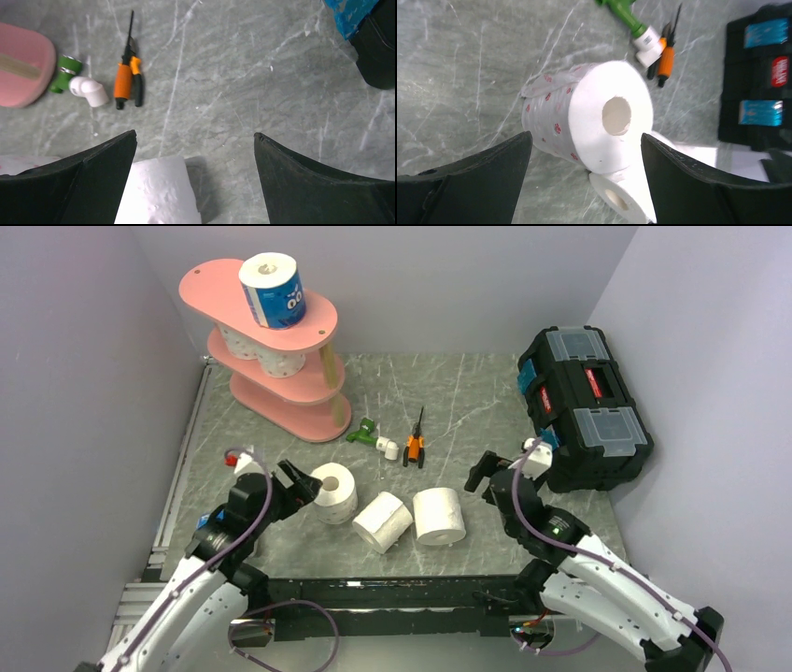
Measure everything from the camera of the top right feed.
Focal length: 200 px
Seen from the wrist camera, the pink-dotted roll at (x=588, y=117) is offset from the fingertips by 1 millimetre to the right.
Projected onto the approach axis, the distance from the fingertips to the pink-dotted roll at (x=588, y=117) comes to 25 millimetres.
